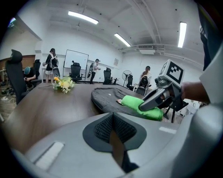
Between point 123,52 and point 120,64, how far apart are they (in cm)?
116.1

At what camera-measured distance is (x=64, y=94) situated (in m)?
0.293

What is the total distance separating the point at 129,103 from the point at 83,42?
3608 millimetres

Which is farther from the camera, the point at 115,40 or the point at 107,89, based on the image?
the point at 115,40

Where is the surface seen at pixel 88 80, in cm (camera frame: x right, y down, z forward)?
(-149.5, -45.4, 322.6)

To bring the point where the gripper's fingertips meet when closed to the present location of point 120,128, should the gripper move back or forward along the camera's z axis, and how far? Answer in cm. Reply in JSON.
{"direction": "back", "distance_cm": 2.8}

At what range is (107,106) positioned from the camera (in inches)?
7.64

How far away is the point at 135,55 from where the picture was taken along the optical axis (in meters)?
3.502

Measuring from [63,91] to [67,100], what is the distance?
0.485 feet

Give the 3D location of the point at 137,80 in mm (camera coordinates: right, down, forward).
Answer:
(1792, -519, 3479)

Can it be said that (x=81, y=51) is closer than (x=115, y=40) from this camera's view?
Yes

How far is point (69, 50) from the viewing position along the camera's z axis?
175.5 cm

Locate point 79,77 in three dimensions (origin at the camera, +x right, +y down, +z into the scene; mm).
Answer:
(-1575, -492, 2289)

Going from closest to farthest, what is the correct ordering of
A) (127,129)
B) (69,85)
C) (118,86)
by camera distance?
1. (127,129)
2. (69,85)
3. (118,86)

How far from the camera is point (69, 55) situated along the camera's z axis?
6.095 ft

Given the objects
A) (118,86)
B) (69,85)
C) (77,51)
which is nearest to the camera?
(69,85)

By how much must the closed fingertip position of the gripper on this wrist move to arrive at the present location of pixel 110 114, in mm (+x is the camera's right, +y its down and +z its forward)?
(-12, 1, -13)

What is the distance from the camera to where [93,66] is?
9.069 feet

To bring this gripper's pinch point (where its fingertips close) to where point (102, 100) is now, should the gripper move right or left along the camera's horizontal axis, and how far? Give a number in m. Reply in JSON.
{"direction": "left", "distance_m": 0.058}

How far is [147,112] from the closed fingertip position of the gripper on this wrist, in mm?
117

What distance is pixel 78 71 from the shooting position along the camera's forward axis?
7.505ft

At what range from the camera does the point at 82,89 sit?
0.453 m

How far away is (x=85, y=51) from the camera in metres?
2.446

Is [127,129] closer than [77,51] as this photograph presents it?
Yes

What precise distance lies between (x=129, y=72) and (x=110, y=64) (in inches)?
61.18

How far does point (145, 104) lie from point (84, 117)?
23.8 centimetres

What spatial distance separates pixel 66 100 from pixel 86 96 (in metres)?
0.141
